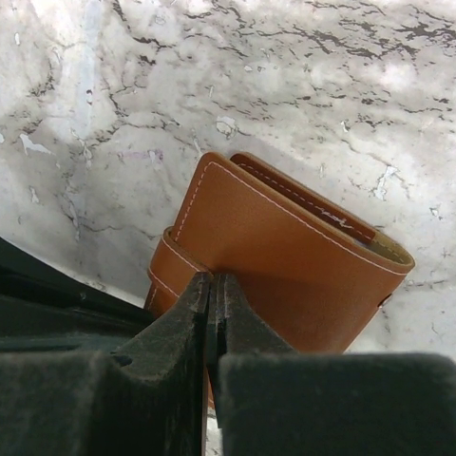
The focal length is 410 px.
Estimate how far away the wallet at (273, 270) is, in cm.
14.4
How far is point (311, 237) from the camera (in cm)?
13.3
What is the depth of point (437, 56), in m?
0.118
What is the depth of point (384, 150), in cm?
13.3
